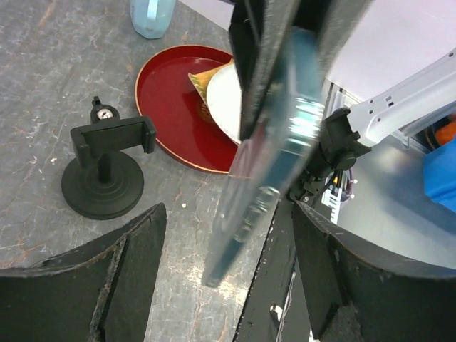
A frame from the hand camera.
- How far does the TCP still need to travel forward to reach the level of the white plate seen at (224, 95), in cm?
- 36.3cm.
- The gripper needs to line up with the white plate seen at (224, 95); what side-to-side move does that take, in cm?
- Roughly 1.3cm to the left for the white plate seen at (224, 95).
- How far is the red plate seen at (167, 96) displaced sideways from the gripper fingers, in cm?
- Roughly 12.1cm to the left.
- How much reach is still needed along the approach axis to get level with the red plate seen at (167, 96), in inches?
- It's 14.5in.
